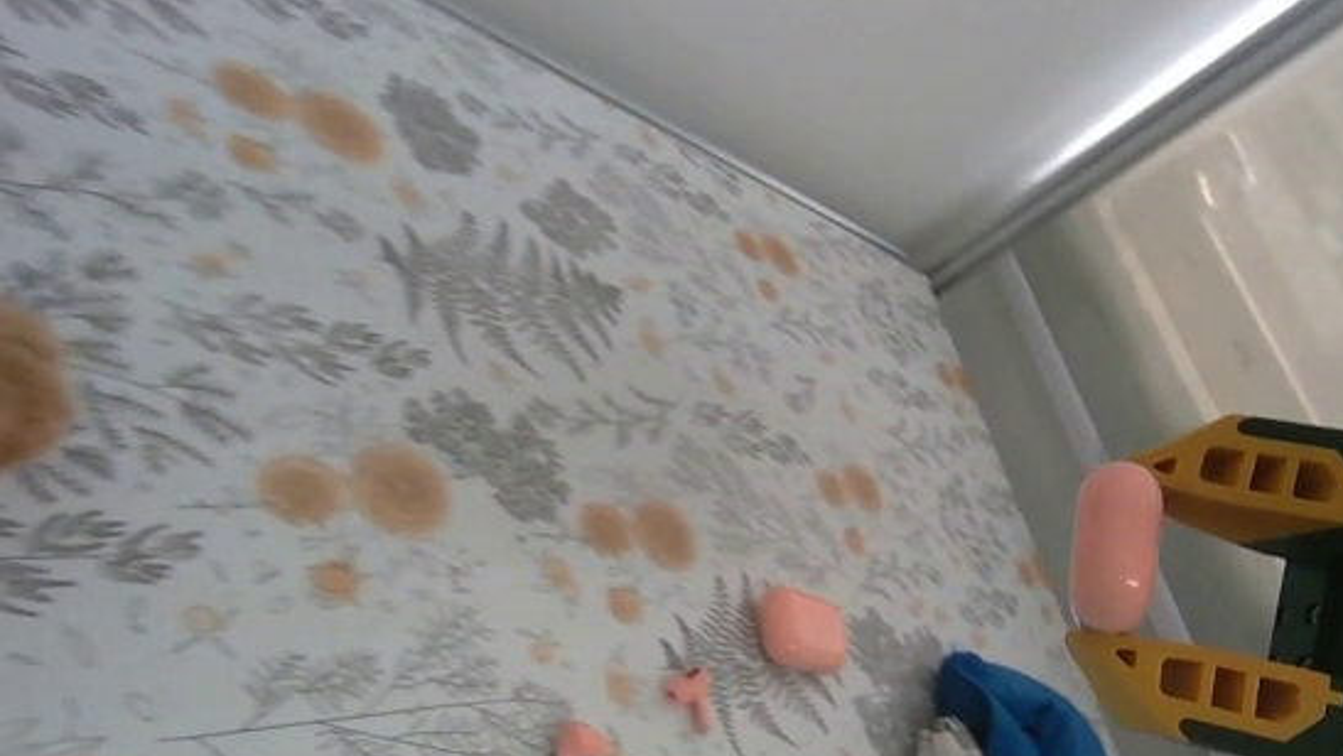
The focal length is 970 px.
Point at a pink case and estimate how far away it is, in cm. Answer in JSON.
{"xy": [799, 624], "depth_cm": 51.9}
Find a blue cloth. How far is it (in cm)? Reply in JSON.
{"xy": [1044, 754], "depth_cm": 61.3}
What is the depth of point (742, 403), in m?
0.62
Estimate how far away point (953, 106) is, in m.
0.85
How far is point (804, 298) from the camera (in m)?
0.75
